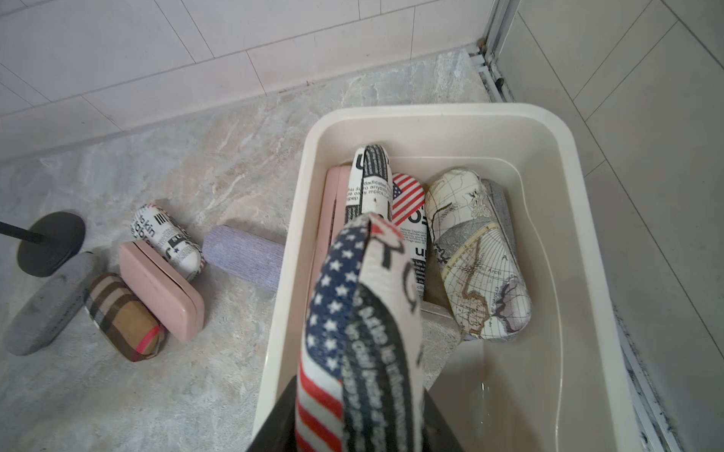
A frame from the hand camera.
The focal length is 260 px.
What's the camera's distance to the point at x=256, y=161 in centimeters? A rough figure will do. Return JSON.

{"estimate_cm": 48}

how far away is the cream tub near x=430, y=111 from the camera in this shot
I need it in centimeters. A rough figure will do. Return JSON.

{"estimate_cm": 25}

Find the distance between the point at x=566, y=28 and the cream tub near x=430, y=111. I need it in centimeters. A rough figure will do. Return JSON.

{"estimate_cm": 28}

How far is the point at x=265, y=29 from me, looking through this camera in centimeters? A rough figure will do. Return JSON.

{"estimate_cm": 45}

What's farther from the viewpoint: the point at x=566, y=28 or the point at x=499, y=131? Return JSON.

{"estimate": "point at x=566, y=28"}

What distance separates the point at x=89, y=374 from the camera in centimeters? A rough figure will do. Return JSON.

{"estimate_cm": 36}

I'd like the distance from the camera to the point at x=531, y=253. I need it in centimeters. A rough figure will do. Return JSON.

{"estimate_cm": 24}

